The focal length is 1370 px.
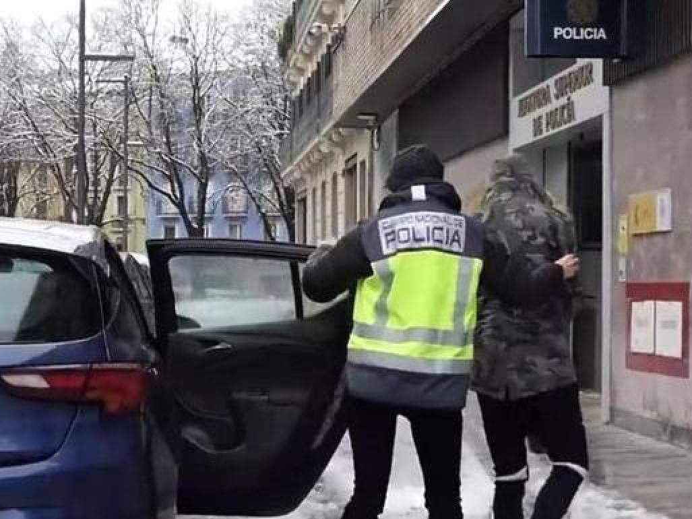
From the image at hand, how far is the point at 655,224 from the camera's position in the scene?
1012 cm

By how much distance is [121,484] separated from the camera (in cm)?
416

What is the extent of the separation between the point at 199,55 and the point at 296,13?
13469 mm

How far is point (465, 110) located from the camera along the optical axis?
17.2 metres

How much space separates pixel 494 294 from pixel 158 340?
1.31m

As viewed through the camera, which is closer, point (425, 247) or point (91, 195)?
point (425, 247)

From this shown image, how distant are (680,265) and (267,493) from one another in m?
4.76

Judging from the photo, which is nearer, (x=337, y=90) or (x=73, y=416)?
(x=73, y=416)

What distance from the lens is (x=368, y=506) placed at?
5.07 metres

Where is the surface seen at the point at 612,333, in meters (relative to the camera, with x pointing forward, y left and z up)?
(11.16, -2.17, -0.61)

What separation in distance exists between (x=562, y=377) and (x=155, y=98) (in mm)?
45190

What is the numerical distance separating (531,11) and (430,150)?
5.62 m

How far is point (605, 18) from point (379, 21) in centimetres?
830

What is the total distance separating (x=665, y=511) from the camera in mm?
7297

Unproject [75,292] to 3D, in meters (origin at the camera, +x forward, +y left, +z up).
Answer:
(4.37, 0.86, -0.11)

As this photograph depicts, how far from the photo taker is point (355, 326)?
504 centimetres

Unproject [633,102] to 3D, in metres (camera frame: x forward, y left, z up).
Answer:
(10.66, -2.23, 1.22)

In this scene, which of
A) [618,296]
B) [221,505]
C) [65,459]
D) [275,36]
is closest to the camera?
[65,459]

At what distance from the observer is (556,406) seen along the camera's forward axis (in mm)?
5678

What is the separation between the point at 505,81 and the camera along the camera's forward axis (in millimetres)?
15129

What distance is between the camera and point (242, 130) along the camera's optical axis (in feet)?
162

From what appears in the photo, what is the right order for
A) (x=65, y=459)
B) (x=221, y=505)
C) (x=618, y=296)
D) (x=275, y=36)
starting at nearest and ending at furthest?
1. (x=65, y=459)
2. (x=221, y=505)
3. (x=618, y=296)
4. (x=275, y=36)

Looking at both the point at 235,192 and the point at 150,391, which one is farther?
the point at 235,192
